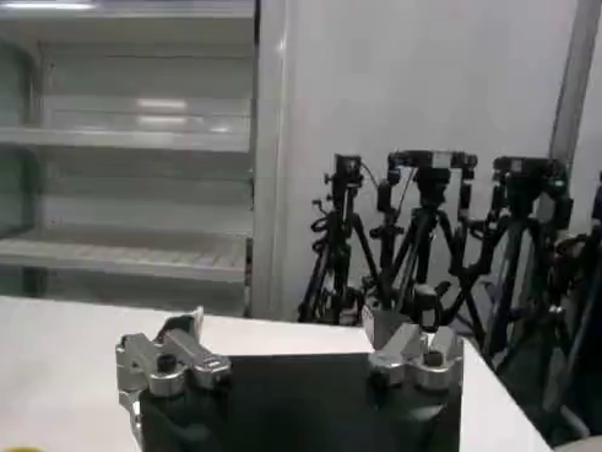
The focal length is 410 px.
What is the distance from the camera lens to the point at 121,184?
1.47 metres

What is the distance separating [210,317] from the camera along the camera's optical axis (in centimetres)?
67.6

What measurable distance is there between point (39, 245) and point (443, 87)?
1.53 meters

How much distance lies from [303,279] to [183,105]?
2.646ft

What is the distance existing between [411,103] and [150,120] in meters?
0.98

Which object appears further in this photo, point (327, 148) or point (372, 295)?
point (327, 148)

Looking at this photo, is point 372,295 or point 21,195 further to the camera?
point 21,195

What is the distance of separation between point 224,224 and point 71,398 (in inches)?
41.64

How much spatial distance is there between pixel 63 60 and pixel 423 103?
1.35 meters

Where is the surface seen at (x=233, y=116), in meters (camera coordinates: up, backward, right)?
(0.391, -1.449, -0.243)

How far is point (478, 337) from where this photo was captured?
135.1cm

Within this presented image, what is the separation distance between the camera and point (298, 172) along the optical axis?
1.60 m

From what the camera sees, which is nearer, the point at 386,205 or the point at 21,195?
the point at 386,205

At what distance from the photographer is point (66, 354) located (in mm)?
532

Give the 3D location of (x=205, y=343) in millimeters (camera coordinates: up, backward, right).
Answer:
(-173, -589, -142)

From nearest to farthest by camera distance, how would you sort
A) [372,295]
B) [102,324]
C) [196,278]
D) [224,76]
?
[102,324] < [196,278] < [372,295] < [224,76]

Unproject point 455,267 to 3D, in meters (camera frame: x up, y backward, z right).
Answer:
(-0.131, -1.319, 0.489)

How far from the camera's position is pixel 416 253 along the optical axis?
1240mm

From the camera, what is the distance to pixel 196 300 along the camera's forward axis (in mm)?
1494

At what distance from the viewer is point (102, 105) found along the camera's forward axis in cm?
145.6

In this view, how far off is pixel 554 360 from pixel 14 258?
192.6 cm

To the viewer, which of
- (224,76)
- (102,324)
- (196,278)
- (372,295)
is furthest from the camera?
(224,76)

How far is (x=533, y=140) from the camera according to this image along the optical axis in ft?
5.24
